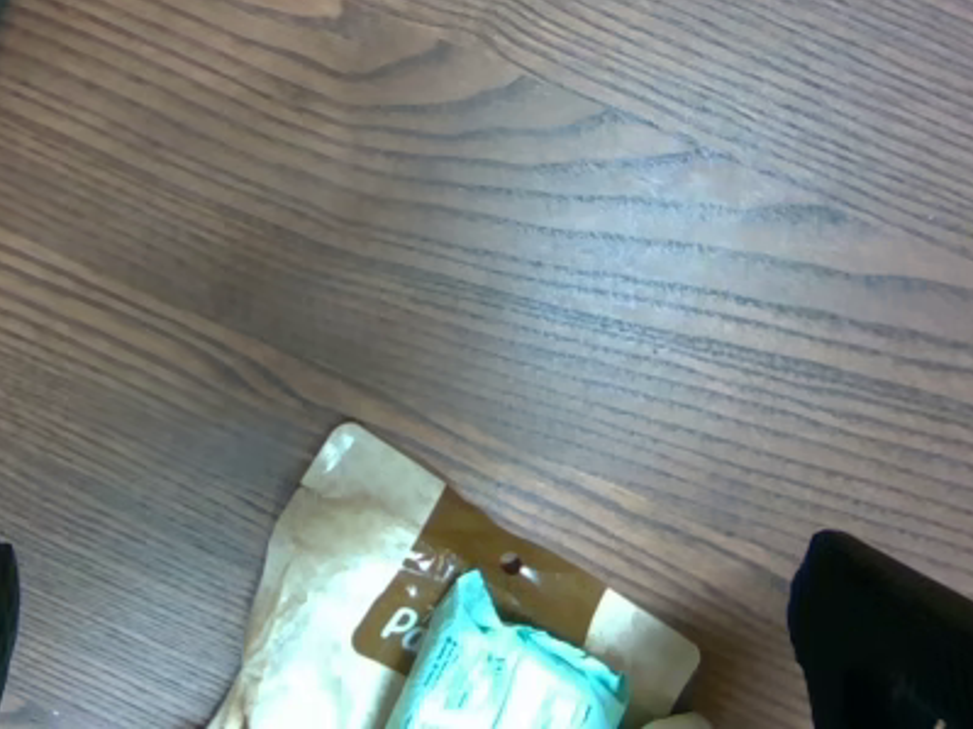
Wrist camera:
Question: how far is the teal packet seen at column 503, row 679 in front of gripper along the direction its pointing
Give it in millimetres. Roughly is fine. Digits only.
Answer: 99

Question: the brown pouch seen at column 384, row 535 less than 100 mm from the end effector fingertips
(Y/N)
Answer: N

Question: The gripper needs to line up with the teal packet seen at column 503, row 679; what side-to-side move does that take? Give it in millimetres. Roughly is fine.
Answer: 37 right

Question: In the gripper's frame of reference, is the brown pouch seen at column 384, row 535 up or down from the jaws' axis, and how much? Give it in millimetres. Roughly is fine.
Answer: 117 down

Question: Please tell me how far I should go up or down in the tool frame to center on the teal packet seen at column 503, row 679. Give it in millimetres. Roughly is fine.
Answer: 146 down

